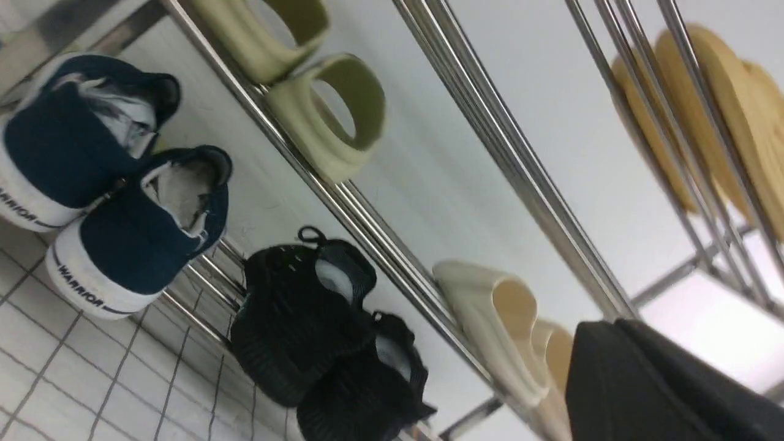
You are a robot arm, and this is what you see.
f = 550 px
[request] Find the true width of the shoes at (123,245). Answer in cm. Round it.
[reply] About 6 cm.
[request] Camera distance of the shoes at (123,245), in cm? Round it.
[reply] About 33 cm.
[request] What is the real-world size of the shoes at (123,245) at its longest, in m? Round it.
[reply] About 0.14 m.
